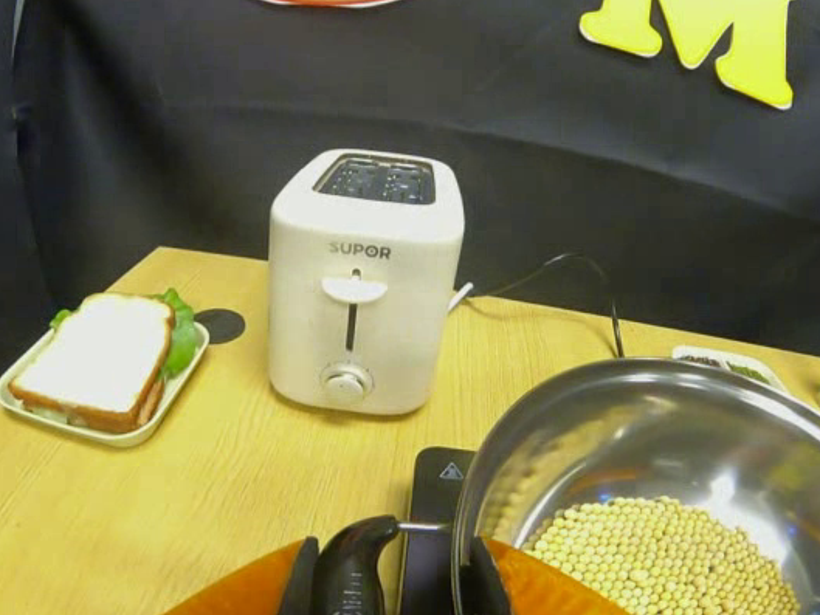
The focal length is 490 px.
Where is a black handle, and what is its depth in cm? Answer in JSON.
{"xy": [346, 598], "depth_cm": 11.1}
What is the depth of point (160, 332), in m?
0.323
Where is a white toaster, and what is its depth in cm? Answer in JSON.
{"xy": [368, 223], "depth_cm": 26.7}
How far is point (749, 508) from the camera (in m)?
0.217
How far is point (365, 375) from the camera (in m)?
0.317
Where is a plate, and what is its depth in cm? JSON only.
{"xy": [174, 381], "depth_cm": 32.7}
